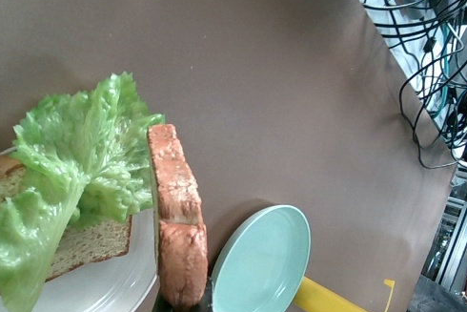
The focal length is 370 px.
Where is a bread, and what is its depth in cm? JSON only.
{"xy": [181, 229], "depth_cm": 13.3}
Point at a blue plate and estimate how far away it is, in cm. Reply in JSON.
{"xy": [261, 262], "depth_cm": 51.9}
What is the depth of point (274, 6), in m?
0.41
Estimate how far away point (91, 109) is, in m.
0.25
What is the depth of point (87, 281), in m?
0.33
